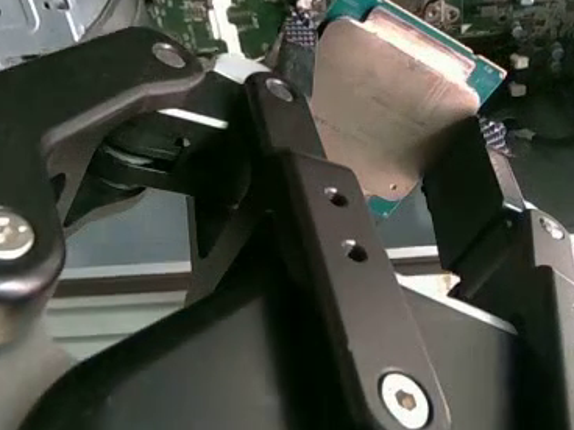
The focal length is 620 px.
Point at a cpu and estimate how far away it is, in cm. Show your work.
Pixel: (395, 108)
Opposite edges: (318, 32), (442, 143)
Span in pixels = √((442 - 318)² + (143 - 32)²) = 166 px
True span ≈ 3.8 cm
Distance = focal length · true span / span in pixels = 620 · 3.8 / 166 = 14.2 cm
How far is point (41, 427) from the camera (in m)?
0.053
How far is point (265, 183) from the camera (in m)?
0.093
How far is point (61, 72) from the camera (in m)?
0.088
